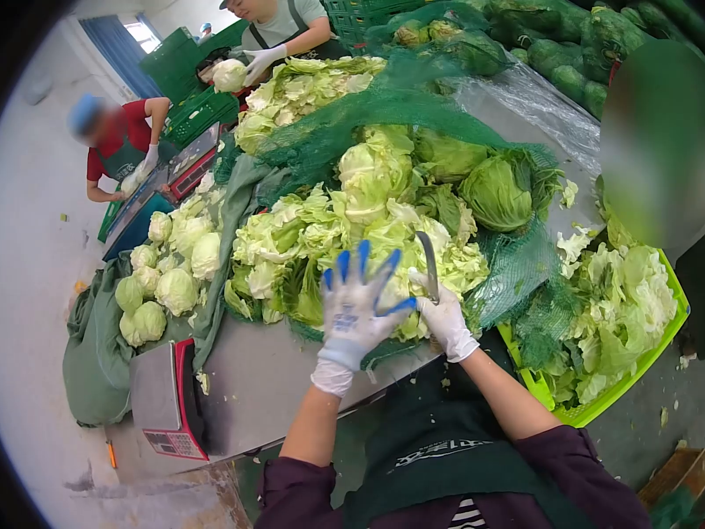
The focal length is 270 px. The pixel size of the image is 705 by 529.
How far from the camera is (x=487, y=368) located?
0.333 metres

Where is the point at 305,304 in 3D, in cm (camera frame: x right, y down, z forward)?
(-8.5, 7.1, 47.9)

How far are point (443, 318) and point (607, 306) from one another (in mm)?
377

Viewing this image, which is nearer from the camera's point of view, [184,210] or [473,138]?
[473,138]

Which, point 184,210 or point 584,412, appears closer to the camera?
point 584,412

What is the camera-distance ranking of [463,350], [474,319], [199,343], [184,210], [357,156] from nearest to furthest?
[463,350] < [474,319] < [357,156] < [199,343] < [184,210]

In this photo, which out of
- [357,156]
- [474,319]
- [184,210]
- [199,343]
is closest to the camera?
[474,319]

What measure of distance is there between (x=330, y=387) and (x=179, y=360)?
49.4 centimetres

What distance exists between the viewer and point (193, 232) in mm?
687

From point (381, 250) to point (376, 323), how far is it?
15.8 centimetres

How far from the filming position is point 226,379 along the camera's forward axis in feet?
1.879

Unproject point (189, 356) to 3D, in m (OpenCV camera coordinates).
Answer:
(-0.447, 0.236, 0.606)

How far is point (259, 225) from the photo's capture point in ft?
1.952

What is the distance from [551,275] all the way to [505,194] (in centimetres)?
16.5

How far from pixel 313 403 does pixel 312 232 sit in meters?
0.330

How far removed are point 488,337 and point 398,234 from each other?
308 mm

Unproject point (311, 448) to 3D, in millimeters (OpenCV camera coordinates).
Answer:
(-64, 252, 310)

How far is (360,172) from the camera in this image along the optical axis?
499mm

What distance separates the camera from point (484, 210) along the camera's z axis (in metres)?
0.437

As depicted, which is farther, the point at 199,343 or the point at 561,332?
the point at 199,343

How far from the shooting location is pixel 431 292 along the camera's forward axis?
0.406 meters

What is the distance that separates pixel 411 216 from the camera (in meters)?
0.496

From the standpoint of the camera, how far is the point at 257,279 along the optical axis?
1.864ft
